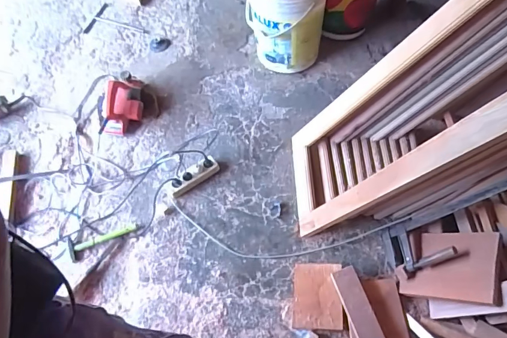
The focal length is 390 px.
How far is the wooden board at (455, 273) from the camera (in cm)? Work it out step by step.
Edges: (396, 269), (500, 269)
Physical size ≈ 30.8 cm
Apparent size = 500 − 396 = 104 px
Depth = focal length × physical size / apparent size = 390 × 30.8 / 104 = 115.5 cm
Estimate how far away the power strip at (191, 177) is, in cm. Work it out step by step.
Edges: (170, 192), (217, 161)
Physical size ≈ 20.5 cm
Apparent size = √((217 − 170)² + (192 − 161)²) = 56 px
Depth = focal length × physical size / apparent size = 390 × 20.5 / 56 = 142.8 cm
